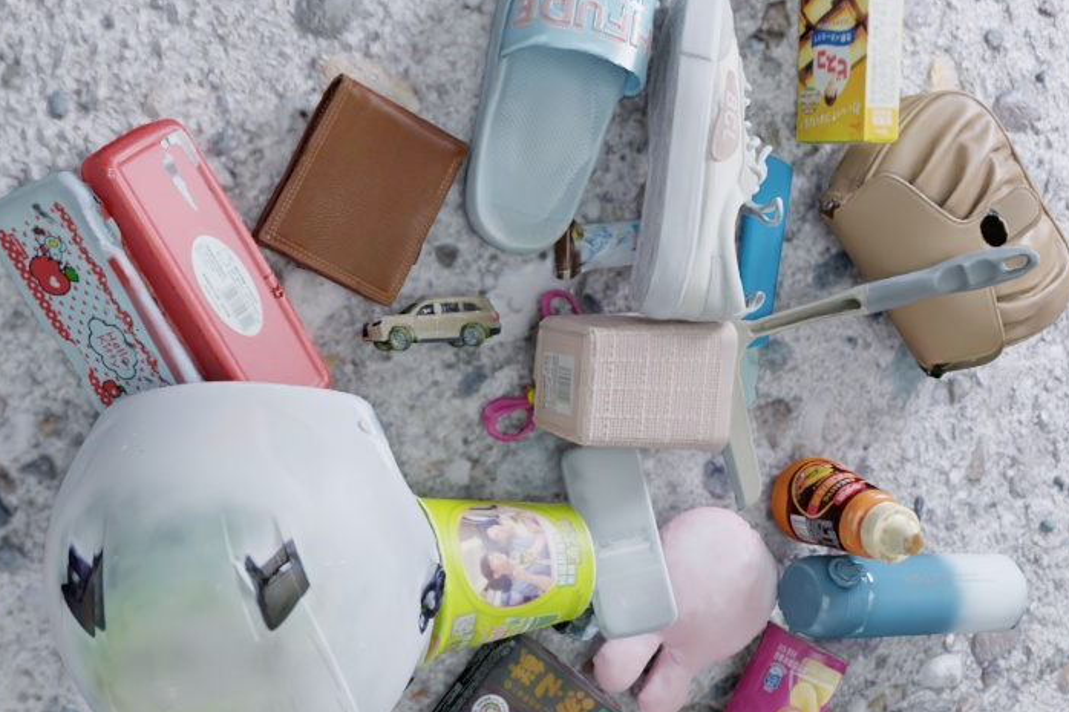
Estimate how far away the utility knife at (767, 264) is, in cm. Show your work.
Edges: (781, 159), (746, 399)
Real span across the view: about 17.7 cm
Span in the image = sqrt((781 - 746)^2 + (399 - 159)^2) = 243 px
Focal length: about 1410 px
Distance from the camera = focal length * real span / span in the image = 1410 * 17.7 / 243 = 102.7 cm
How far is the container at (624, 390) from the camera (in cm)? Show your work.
Edges: (533, 378), (736, 385)
Real span across the view: about 13.7 cm
Span in the image = sqrt((736 - 533)^2 + (385 - 378)^2) = 203 px
Distance from the camera = focal length * real span / span in the image = 1410 * 13.7 / 203 = 95.2 cm
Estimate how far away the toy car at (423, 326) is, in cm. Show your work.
Edges: (362, 330), (500, 320)
Real span across the view: about 9.1 cm
Span in the image = sqrt((500 - 362)^2 + (330 - 320)^2) = 138 px
Distance from the camera = focal length * real span / span in the image = 1410 * 9.1 / 138 = 93.0 cm
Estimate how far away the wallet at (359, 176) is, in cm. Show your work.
Edges: (404, 106), (318, 275)
Real span across the view: about 12.1 cm
Span in the image = sqrt((404 - 318)^2 + (275 - 106)^2) = 190 px
Distance from the camera = focal length * real span / span in the image = 1410 * 12.1 / 190 = 89.8 cm
